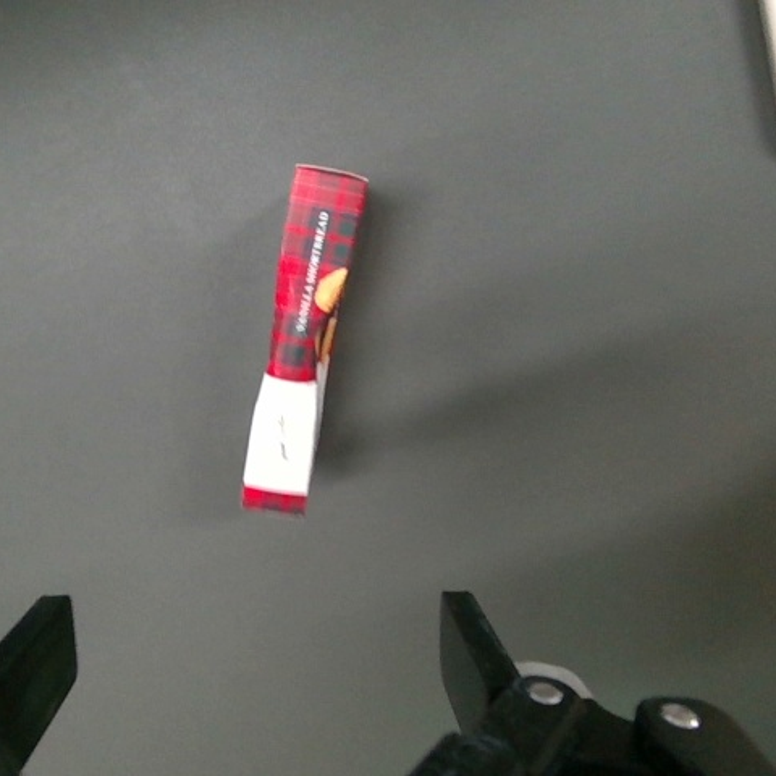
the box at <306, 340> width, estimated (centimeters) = 3.6
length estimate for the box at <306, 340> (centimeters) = 20.1
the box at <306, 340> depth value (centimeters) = 35.5
